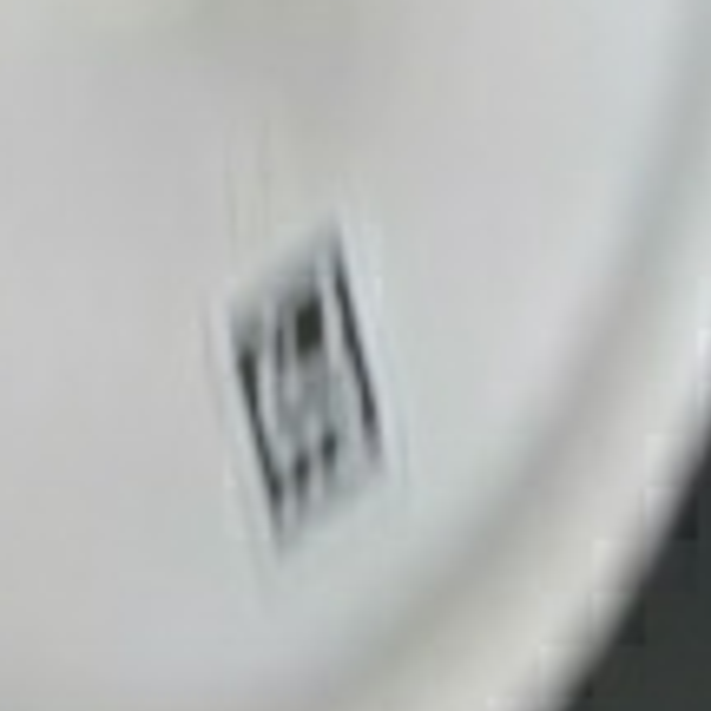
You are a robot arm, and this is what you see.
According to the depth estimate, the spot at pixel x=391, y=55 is 164 millimetres from the camera.
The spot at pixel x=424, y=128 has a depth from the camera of 166 millimetres.
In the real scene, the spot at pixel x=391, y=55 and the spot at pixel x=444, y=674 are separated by 59 millimetres, point to point.
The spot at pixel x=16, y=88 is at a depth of 156 millimetres.
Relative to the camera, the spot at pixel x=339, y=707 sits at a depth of 174 millimetres.
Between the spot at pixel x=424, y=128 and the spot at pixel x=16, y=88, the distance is 63 millimetres.
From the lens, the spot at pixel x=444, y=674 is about 179 millimetres away.
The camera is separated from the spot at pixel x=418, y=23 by 164 millimetres.
